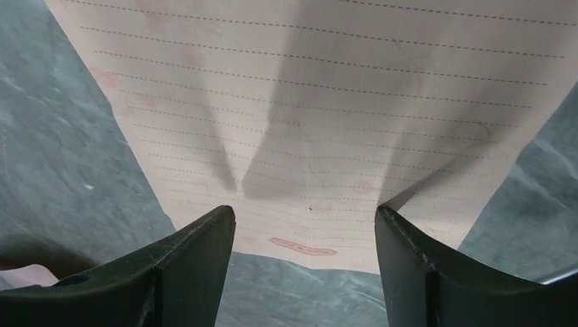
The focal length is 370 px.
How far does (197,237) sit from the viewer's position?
10.9 centimetres

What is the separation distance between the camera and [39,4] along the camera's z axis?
11.1cm

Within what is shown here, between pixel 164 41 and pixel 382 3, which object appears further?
pixel 164 41

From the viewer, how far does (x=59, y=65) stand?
0.128 meters

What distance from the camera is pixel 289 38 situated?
0.326 feet

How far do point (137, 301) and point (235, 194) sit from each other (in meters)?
0.091

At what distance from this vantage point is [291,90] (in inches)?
4.43

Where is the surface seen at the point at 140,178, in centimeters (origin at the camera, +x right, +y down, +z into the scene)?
(-6.7, 0.7, 17.1)

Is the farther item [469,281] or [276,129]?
[276,129]

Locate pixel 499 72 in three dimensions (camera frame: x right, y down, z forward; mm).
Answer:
(55, -24, 91)

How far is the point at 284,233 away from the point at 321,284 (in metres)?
0.058

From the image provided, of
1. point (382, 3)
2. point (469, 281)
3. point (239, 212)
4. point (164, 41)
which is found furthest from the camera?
point (239, 212)

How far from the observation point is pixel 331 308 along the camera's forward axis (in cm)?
24.6

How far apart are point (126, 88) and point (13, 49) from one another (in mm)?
37

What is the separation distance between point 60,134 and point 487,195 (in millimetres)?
171

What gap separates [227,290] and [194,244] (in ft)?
0.554

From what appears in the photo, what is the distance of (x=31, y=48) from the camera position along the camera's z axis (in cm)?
12.5

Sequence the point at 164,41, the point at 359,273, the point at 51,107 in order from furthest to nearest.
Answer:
the point at 359,273
the point at 51,107
the point at 164,41

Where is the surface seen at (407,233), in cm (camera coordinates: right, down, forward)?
(3.5, 2.1, 10.4)

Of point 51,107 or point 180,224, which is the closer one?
point 51,107

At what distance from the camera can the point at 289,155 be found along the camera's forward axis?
0.445 feet

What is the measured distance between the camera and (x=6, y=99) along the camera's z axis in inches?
5.83

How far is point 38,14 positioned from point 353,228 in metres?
0.136
